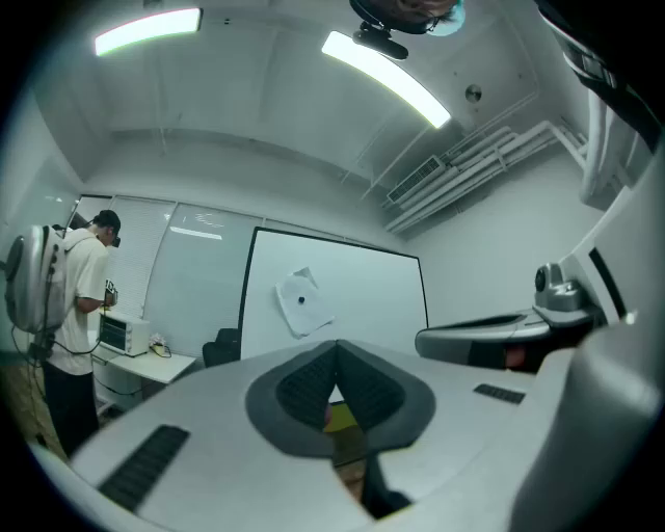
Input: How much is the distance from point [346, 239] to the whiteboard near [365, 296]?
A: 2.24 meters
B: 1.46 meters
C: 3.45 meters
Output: B
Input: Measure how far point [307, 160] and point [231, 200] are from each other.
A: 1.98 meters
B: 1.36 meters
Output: B
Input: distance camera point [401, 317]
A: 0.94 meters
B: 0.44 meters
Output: A
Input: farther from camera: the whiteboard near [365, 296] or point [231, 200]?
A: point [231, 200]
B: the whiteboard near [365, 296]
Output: A
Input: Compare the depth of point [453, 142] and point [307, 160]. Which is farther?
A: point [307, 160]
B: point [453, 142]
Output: A
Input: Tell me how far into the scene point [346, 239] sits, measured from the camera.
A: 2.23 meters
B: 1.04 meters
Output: A
